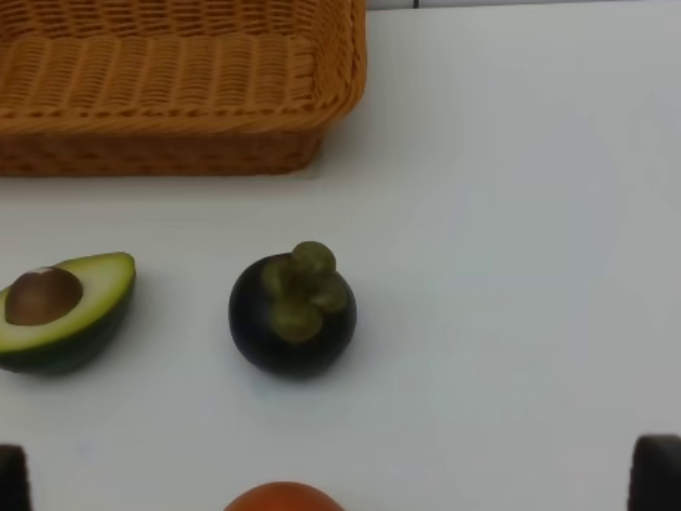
When you look at this photo, can you tell me which of the two, pixel column 86, row 439 or pixel column 194, row 156, is positioned farther away from the camera that took it?
Options: pixel column 86, row 439 | pixel column 194, row 156

pixel column 194, row 156

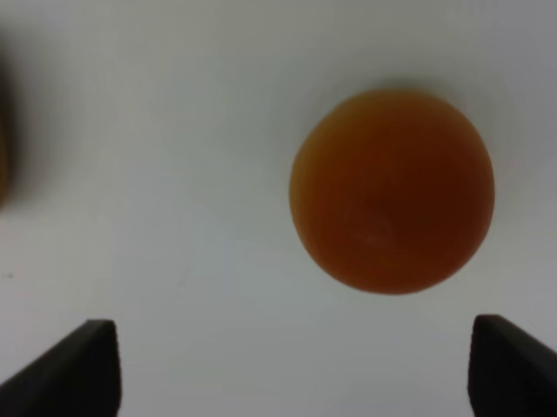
When you look at this photo, can you tell me which of the two, the orange-yellow round fruit at column 391, row 190 or the white worktop at column 174, row 104, is positioned farther away from the camera that took it?
Options: the white worktop | the orange-yellow round fruit

the white worktop

